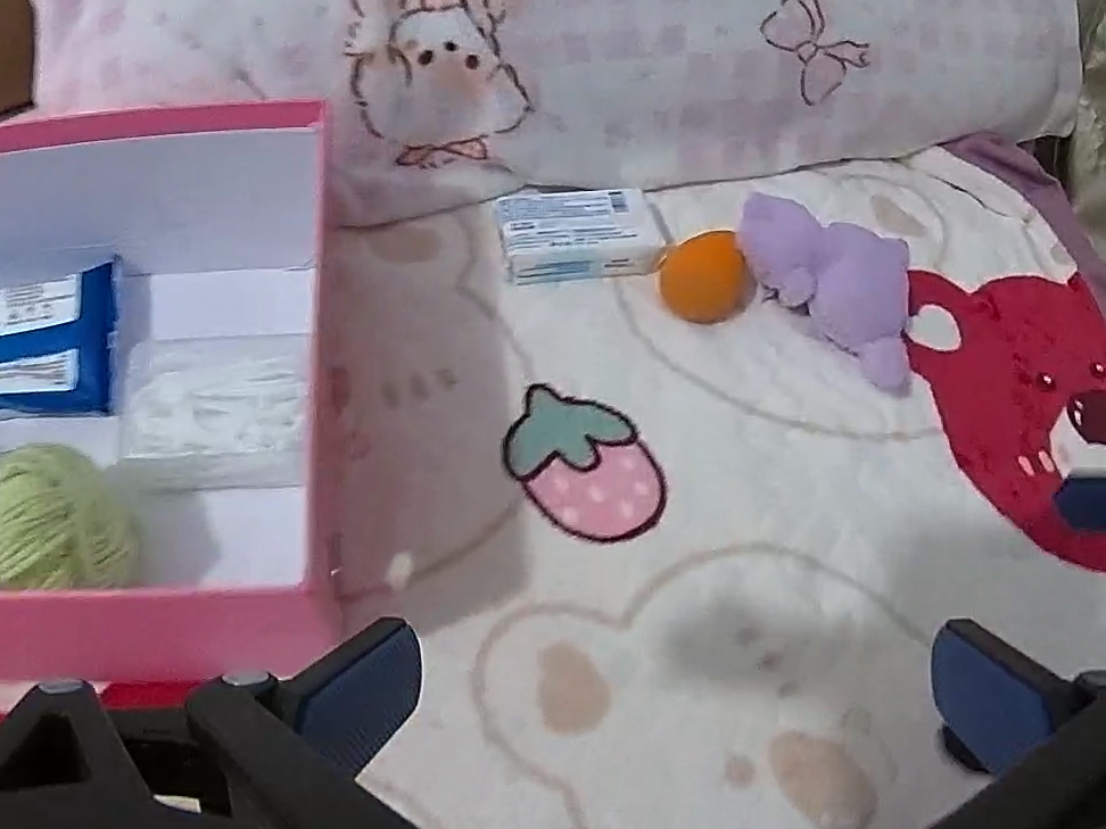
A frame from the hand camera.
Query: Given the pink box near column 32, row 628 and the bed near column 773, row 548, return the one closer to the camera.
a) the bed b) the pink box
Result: b) the pink box
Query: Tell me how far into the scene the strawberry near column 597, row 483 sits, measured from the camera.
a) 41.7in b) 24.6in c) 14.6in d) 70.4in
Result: c) 14.6in
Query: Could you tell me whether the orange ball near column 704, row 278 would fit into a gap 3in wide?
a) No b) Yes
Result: b) Yes
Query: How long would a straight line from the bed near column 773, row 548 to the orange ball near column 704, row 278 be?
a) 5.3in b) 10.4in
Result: a) 5.3in
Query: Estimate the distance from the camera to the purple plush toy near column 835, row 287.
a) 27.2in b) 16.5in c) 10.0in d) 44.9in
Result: b) 16.5in
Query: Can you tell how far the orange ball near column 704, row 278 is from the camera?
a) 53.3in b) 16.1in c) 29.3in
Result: b) 16.1in
